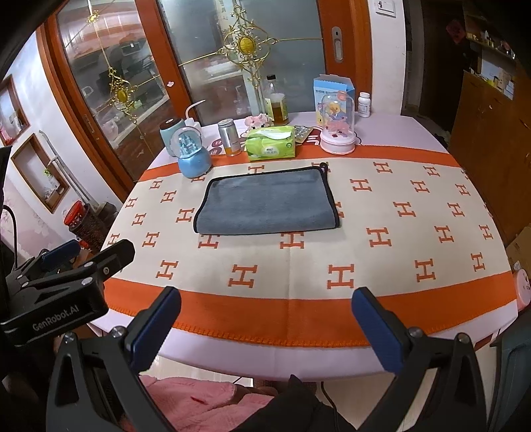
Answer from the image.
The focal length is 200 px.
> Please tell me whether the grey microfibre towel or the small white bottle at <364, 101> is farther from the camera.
In terms of distance to the camera, between the grey microfibre towel and the small white bottle at <364, 101> the larger belongs to the small white bottle.
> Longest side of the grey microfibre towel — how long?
In the real world, the longest dimension of the grey microfibre towel is about 11.9 inches.
